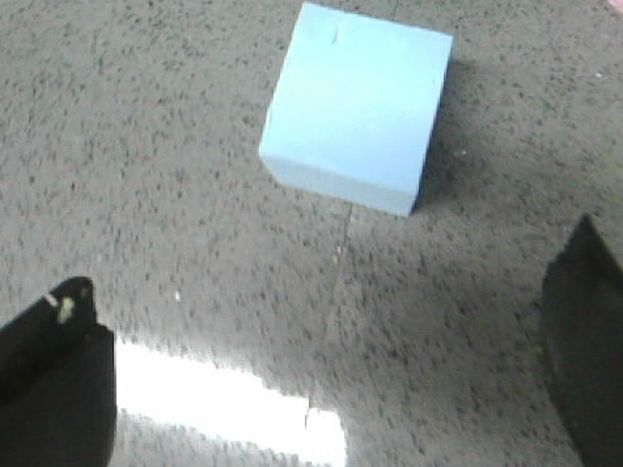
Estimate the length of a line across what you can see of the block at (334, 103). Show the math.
Actual size ≈ 5.9 cm
Endpoints: (275, 89), (432, 127)
Apparent size = √((432 − 275)² + (127 − 89)²) = 162 px
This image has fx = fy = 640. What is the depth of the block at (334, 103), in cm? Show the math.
Depth = focal length × actual size / apparent size = 640 × 5.9 / 162 = 23.3 cm
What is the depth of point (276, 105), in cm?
23.7
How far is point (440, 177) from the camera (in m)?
0.285
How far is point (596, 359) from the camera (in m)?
0.095
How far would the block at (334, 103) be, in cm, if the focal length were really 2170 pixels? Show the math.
Depth = focal length × actual size / apparent size = 2170 × 5.9 / 162 = 79.0 cm
